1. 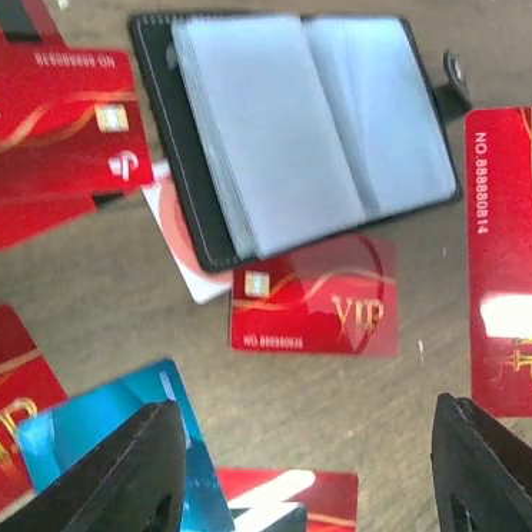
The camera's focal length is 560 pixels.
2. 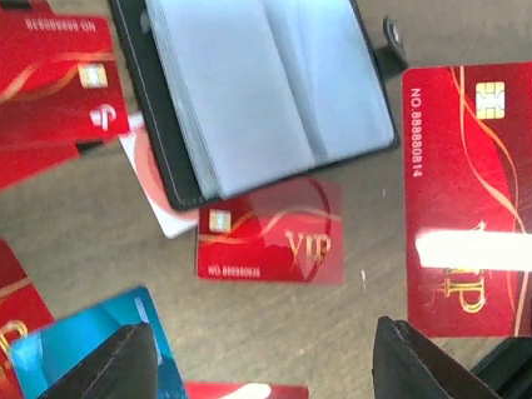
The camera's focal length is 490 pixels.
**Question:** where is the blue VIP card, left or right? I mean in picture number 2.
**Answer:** left

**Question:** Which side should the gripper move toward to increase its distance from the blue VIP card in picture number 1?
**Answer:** right

